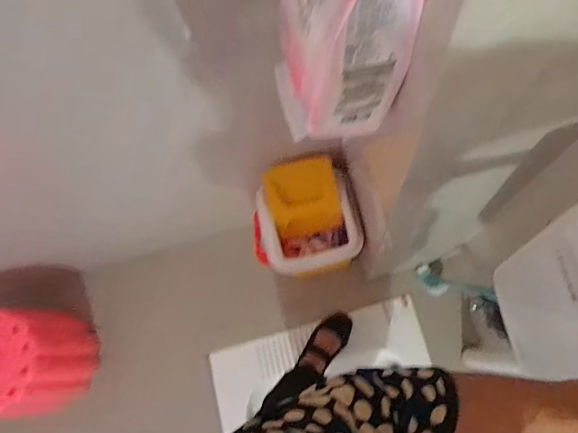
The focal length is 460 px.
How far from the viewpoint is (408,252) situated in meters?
1.224

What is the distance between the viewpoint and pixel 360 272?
4.097 feet

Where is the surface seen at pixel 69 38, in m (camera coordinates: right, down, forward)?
(-0.312, -0.259, 0.713)

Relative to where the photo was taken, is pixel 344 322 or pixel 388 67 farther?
pixel 344 322

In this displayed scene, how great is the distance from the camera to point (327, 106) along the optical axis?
434 mm

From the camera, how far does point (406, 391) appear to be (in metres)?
0.329

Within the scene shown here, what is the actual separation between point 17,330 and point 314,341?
27.25 inches

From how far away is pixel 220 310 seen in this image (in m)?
1.326

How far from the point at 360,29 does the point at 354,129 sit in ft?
0.492

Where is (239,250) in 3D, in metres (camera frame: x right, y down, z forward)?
(-0.129, 0.097, 1.305)

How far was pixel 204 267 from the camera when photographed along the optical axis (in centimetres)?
132.2

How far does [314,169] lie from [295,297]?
450mm

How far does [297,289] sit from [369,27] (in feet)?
3.189

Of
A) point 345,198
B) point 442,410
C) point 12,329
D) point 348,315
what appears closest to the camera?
point 442,410

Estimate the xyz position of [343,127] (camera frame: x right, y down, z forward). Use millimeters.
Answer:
(61, -96, 487)

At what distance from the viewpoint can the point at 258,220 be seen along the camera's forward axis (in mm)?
1101

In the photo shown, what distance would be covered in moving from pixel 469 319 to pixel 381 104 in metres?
0.918

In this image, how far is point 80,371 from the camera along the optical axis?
48.30 inches

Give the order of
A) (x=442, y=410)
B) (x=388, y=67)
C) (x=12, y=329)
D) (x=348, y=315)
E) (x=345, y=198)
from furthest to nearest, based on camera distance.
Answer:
(x=348, y=315) → (x=12, y=329) → (x=345, y=198) → (x=388, y=67) → (x=442, y=410)

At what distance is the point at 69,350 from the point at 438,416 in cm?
107.7

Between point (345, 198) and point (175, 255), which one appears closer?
point (345, 198)

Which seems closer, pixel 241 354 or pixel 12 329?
pixel 12 329

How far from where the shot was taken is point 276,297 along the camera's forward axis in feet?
4.179
